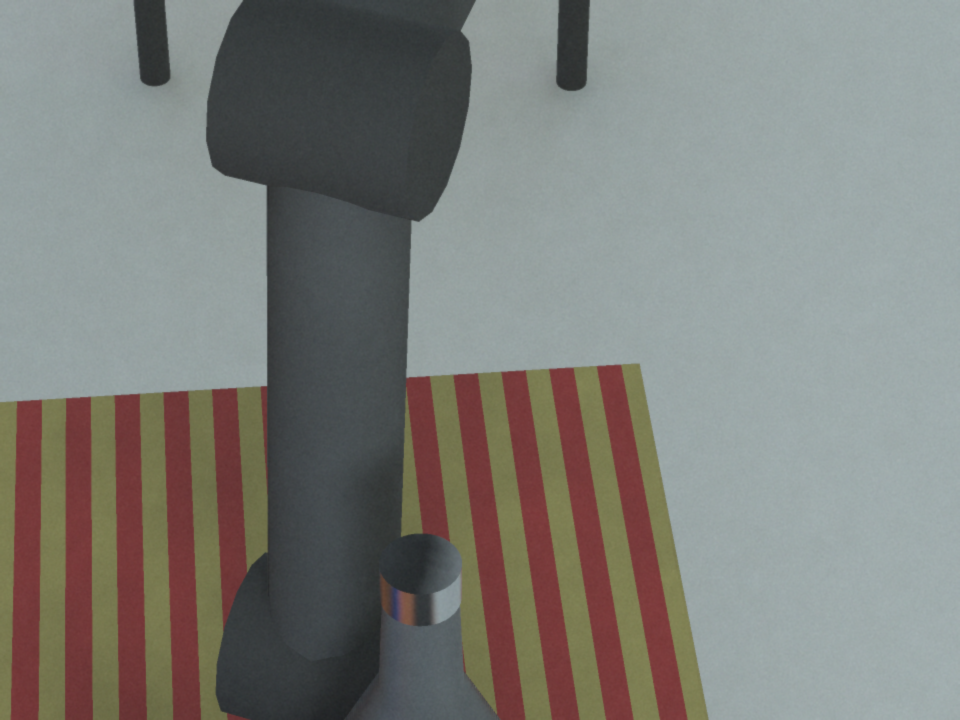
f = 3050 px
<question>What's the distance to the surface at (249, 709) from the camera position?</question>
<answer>approximately 1.25 m</answer>
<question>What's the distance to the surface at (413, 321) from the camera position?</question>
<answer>approximately 2.55 m</answer>
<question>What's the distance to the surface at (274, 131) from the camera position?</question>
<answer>approximately 1.07 m</answer>
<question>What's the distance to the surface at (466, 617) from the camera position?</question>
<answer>approximately 1.48 m</answer>
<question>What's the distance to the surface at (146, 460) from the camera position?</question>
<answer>approximately 1.56 m</answer>
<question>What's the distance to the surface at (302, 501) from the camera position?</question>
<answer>approximately 1.18 m</answer>
